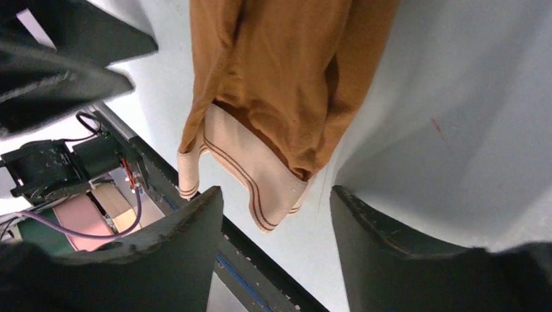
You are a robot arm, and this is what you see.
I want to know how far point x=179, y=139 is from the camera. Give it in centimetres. 29.1
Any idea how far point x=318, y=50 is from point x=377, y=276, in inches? 2.8
